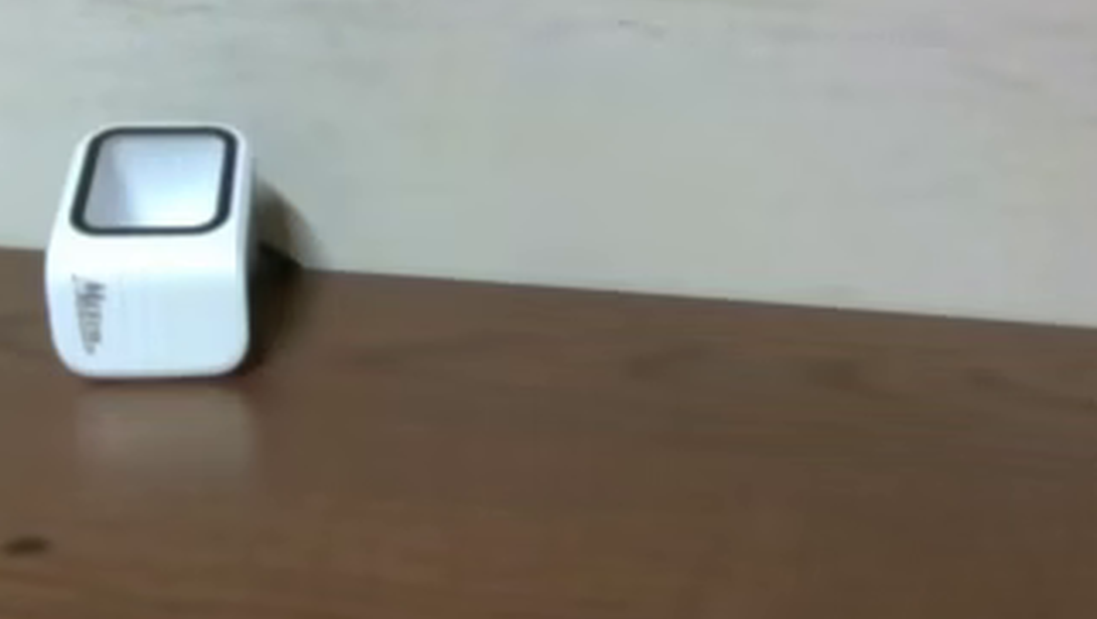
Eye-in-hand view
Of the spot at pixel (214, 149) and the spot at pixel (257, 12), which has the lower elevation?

the spot at pixel (214, 149)

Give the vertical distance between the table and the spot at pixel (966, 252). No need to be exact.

0.03 m

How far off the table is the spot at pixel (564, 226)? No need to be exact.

0.03 m

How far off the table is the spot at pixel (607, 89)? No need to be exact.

0.11 m

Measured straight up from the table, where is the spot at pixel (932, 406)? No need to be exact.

0.00 m

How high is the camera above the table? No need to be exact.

0.24 m

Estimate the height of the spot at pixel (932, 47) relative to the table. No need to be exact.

0.13 m

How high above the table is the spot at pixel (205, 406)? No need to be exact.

0.00 m

